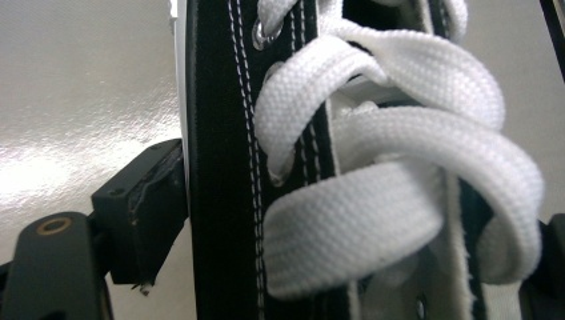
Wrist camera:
camera-to-spot at pixel 356,127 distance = 0.06 m
the spot at pixel 53,304 distance from the spot at pixel 127,259 = 0.02 m
range to the spot at pixel 127,259 = 0.07 m
farther from camera (the spot at pixel 564,190 vs the spot at pixel 111,204) = The spot at pixel 564,190
which nearer the spot at pixel 53,304 vs the spot at pixel 141,274 = The spot at pixel 53,304
distance camera to the spot at pixel 59,230 = 0.07 m
d(the spot at pixel 111,204, the spot at pixel 564,190) = 0.33 m
